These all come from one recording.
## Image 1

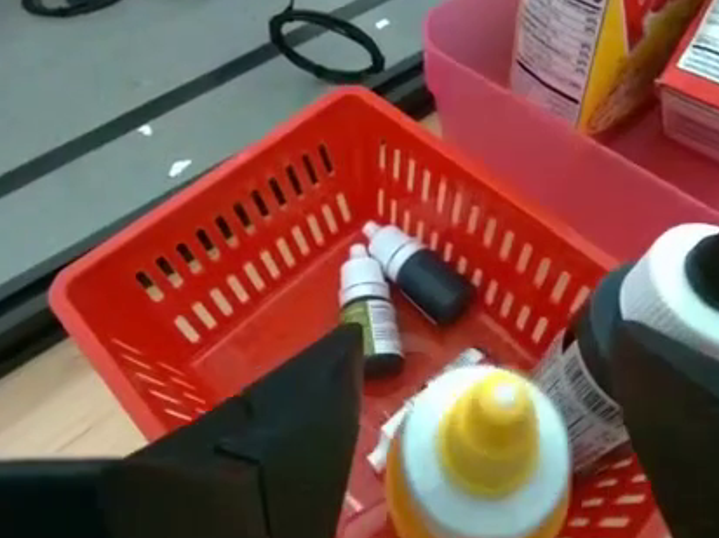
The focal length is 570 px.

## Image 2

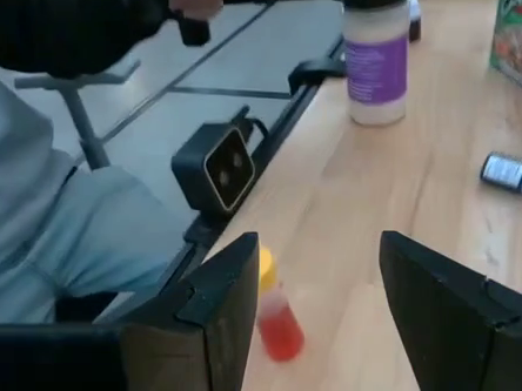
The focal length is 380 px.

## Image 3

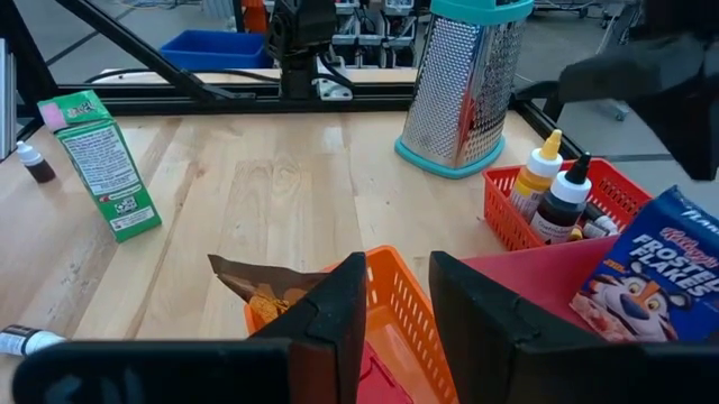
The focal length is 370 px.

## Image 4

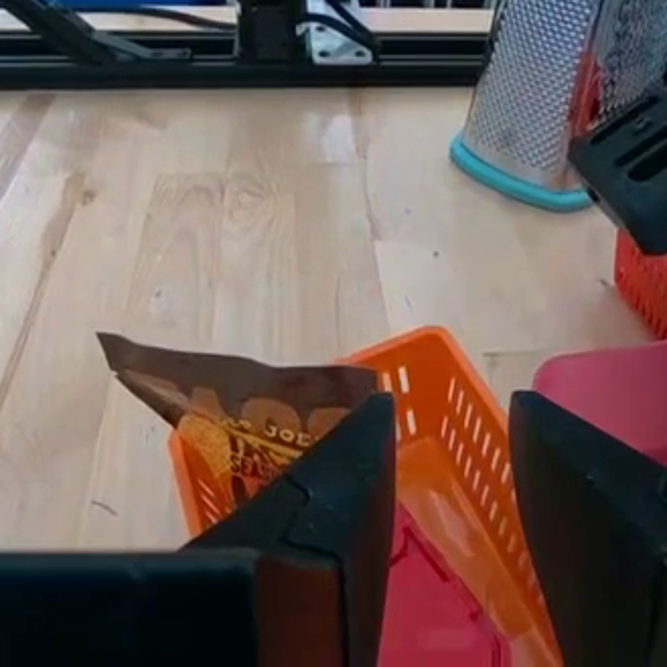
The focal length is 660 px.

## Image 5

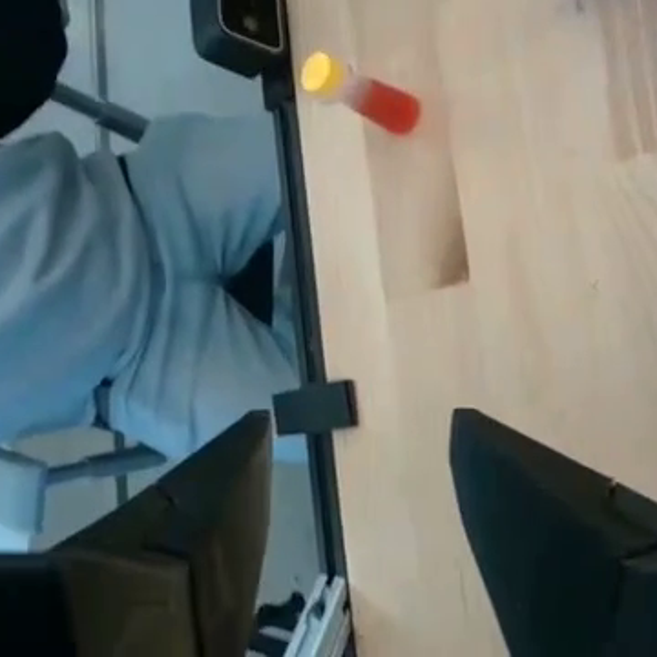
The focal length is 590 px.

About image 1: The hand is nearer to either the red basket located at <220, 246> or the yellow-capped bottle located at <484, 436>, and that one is the yellow-capped bottle.
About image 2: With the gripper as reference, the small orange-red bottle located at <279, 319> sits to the left.
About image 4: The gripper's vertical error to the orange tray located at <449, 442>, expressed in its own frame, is 9.6 centimeters down.
